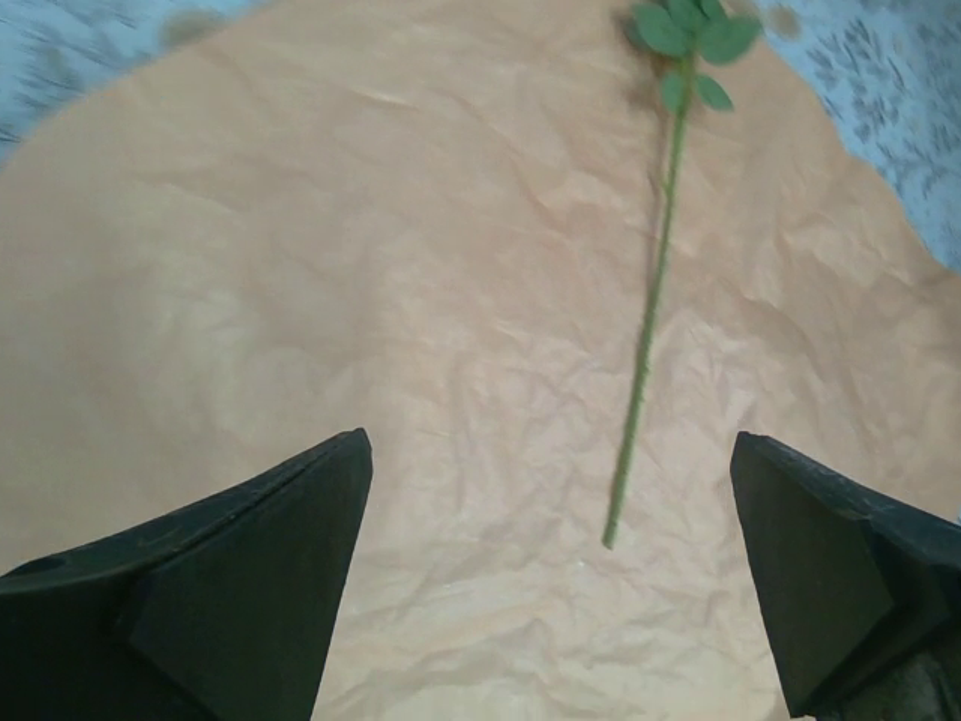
1. Is the gap between the fingertips and the paper at pixel (307,244) smaller than 100 millimeters? Yes or no?
No
2. Which way should the end effector shift to line up with the leafy green stem at pixel (686,63), left or right?
right
3. Please estimate how far the leafy green stem at pixel (686,63) lies ahead of the gripper tips along its pointing axis. (in mm) Digits only.
334
